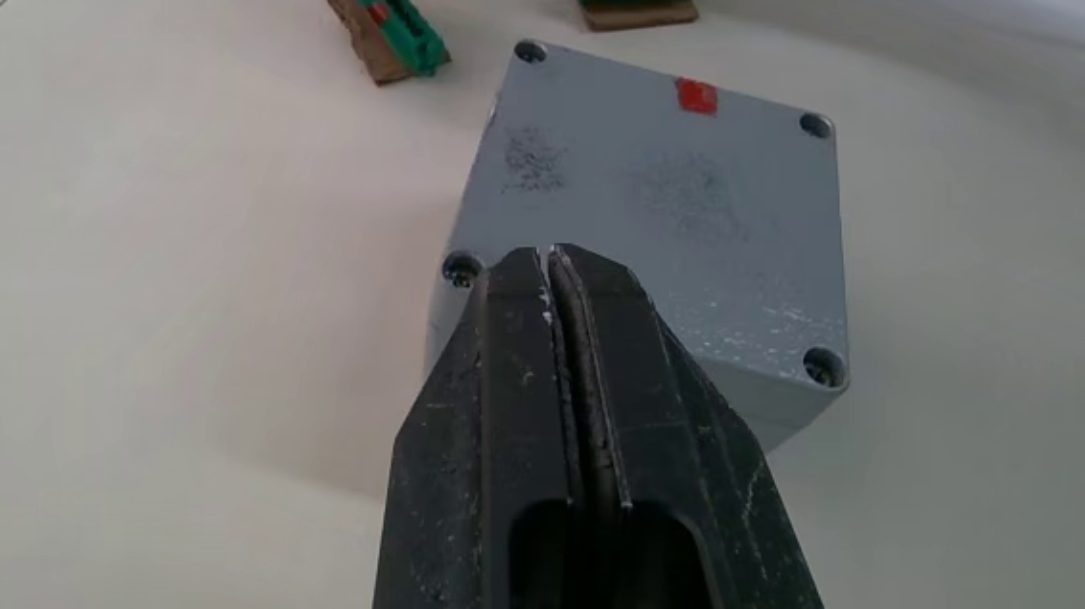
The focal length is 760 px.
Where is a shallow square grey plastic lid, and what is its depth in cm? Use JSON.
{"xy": [712, 202], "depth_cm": 14.6}
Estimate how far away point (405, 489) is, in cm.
6.0
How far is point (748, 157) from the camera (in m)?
0.154
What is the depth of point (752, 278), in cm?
13.6
